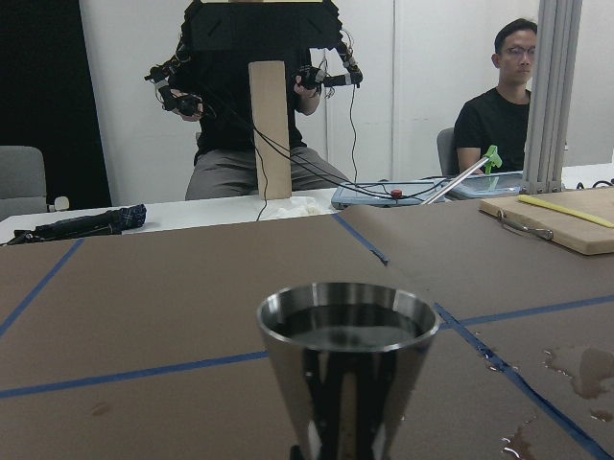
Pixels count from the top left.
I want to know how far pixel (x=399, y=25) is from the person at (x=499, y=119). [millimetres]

1001mm

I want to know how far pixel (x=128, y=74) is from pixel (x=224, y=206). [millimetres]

1426mm

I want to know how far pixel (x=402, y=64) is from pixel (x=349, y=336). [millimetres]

2772mm

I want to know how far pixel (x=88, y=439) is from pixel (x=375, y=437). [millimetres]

240mm

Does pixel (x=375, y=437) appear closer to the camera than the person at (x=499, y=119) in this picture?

yes

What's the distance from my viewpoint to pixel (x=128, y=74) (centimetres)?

229.9cm

